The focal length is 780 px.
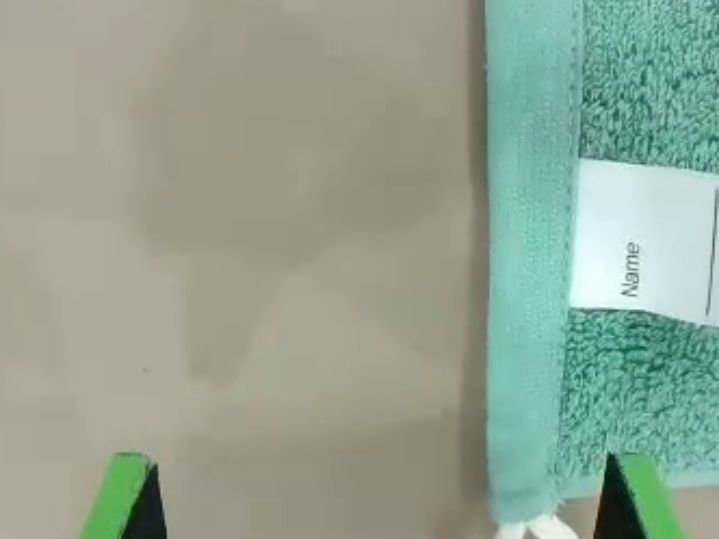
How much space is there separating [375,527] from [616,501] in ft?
0.241

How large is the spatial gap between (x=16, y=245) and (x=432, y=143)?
0.293 ft

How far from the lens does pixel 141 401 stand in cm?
17.0

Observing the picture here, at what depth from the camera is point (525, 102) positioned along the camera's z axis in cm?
14.3

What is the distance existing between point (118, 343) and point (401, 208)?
2.67 inches

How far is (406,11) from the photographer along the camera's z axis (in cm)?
14.0

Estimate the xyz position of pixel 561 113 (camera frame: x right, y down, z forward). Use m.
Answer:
(0.038, -0.029, 0.143)

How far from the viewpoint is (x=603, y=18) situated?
137 millimetres

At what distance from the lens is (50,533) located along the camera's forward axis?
0.185 meters

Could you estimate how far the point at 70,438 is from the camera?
0.571 ft

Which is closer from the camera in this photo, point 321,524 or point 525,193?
point 525,193

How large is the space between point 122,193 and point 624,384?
113 mm

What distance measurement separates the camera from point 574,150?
14.5 centimetres

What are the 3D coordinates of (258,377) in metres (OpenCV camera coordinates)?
(-0.022, 0.023, 0.167)

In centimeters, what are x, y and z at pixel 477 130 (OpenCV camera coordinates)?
(2.3, -2.7, 14.8)

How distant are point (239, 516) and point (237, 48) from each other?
4.25 inches

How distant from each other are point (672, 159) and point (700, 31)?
0.085ft

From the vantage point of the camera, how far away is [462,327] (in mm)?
162

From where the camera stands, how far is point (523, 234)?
0.152 metres

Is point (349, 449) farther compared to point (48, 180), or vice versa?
point (349, 449)
